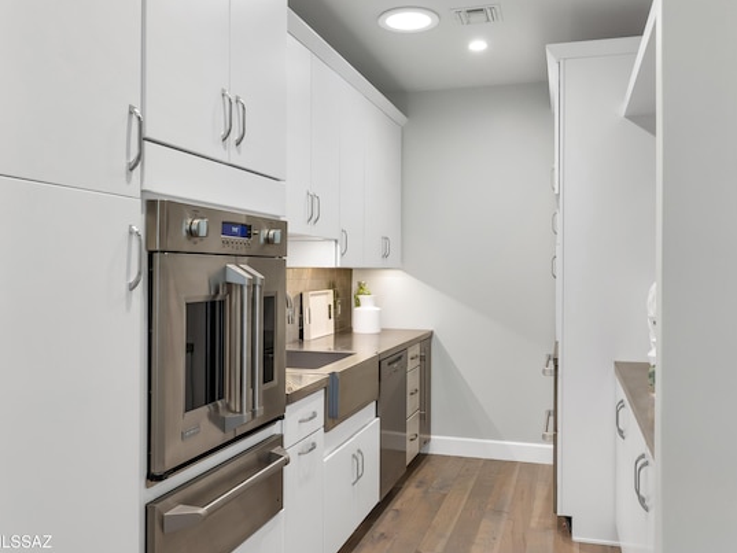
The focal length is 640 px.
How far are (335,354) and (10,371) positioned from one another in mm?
2171

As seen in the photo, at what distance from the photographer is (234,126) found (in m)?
1.79

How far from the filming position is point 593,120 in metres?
2.93

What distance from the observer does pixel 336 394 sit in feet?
8.39

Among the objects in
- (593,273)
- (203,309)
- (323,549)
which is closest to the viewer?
(203,309)

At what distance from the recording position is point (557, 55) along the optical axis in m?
2.95

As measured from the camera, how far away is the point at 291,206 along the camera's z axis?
9.00ft

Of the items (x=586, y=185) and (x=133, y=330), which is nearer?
(x=133, y=330)

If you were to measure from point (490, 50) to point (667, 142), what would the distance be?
250cm

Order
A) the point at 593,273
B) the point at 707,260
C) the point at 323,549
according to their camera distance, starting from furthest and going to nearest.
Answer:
1. the point at 593,273
2. the point at 323,549
3. the point at 707,260

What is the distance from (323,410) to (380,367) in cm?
79

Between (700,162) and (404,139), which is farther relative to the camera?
(404,139)

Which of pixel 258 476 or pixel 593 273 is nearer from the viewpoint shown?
pixel 258 476

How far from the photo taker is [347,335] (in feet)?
13.4

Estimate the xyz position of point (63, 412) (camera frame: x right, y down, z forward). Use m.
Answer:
(-0.58, 0.26, 1.22)

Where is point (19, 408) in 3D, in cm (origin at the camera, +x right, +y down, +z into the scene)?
(-61, 23, 112)

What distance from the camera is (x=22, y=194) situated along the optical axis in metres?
1.12

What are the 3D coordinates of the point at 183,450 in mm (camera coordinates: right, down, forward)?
(-448, 421, 1541)

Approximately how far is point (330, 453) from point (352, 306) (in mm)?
2017

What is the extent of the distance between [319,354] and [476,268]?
5.19ft

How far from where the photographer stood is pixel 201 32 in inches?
64.7

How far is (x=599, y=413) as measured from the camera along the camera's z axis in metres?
2.95

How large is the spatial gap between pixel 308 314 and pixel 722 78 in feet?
9.05
